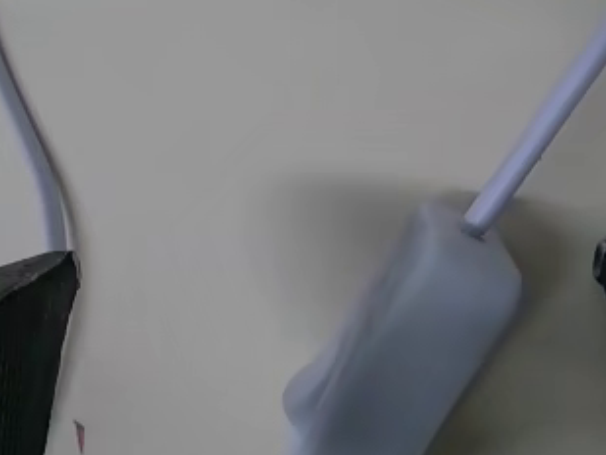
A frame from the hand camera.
Query: What's the distance from my viewpoint to the switch near [391, 410]?
a) 10.0 cm
b) 17.7 cm
Result: a
Query: I need to know: is the spot at pixel [102, 244] nearer the camera than the spot at pixel [422, 253] is?
a) No
b) Yes
Result: a
Query: Can you estimate how far the spot at pixel [28, 171] is from the spot at pixel [20, 197]?
Result: 0.7 cm
